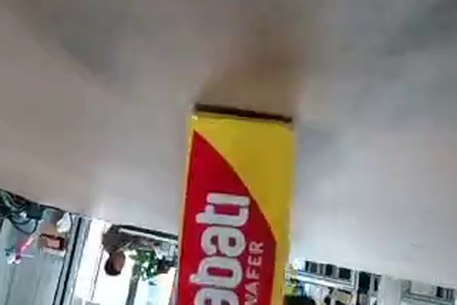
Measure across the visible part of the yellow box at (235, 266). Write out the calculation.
Physical size ≈ 3.2 cm
Endpoints: (180, 261), (283, 272)
Size in pixels = √((283 − 180)² + (272 − 261)²) = 104 px
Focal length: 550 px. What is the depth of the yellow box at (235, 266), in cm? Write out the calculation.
Depth = focal length × physical size ÷ size in pixels = 550 × 3.2 ÷ 104 = 16.9 cm
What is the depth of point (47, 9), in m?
0.14
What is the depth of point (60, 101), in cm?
23.7
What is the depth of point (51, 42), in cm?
16.0
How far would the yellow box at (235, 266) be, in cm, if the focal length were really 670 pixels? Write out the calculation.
Depth = focal length × physical size ÷ size in pixels = 670 × 3.2 ÷ 104 = 20.6 cm
